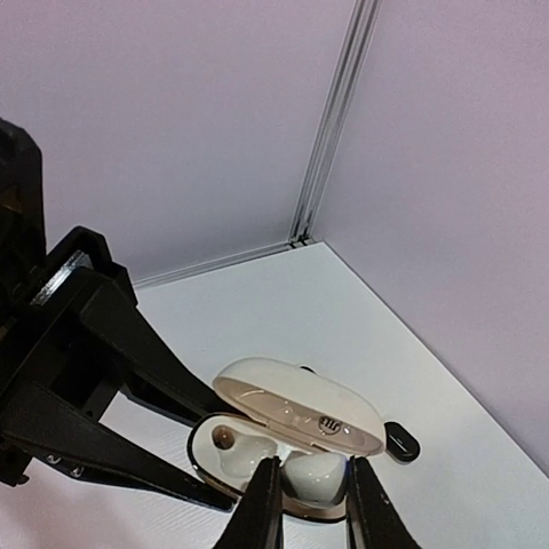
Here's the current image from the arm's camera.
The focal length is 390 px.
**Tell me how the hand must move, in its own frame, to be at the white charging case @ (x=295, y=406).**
0.5 cm to the left, 0.7 cm up and 2.0 cm forward to reach the white charging case.

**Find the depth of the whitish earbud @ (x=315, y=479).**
That's 8.6 cm.

